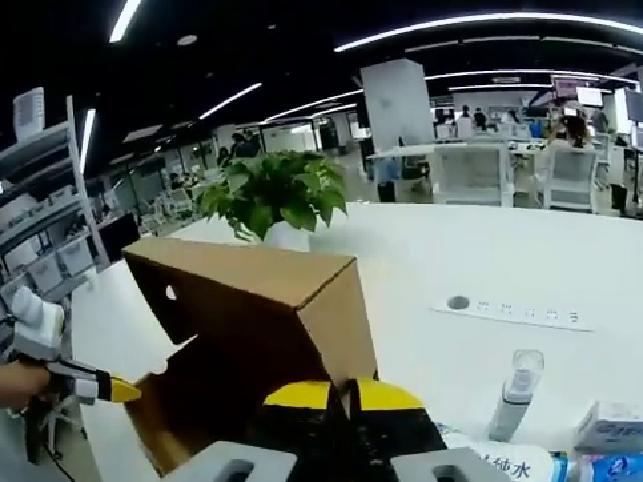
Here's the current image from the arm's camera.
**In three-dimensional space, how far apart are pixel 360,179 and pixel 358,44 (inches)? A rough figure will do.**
97 inches

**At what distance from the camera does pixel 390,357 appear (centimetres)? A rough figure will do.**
36 centimetres

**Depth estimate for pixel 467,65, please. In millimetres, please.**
4538 millimetres

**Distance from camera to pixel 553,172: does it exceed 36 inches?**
yep

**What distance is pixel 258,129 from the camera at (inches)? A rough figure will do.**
228 inches

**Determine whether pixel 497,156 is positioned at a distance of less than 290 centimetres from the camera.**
yep

